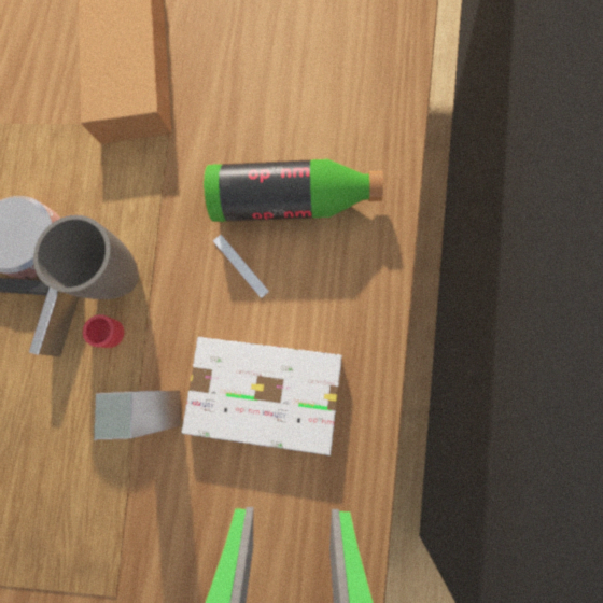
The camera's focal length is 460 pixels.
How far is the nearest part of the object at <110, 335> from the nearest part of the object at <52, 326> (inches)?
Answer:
1
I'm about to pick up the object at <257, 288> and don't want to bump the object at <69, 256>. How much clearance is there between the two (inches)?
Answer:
3
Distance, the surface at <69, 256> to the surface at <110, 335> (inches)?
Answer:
3
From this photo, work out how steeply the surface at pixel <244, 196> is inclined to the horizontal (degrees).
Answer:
32
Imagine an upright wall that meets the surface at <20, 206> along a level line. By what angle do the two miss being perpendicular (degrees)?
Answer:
0
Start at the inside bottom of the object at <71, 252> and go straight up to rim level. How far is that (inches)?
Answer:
3
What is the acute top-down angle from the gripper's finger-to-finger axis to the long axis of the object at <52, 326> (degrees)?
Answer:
79
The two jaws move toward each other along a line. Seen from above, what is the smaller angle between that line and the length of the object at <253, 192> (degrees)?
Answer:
2
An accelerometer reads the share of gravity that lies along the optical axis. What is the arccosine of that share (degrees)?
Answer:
11
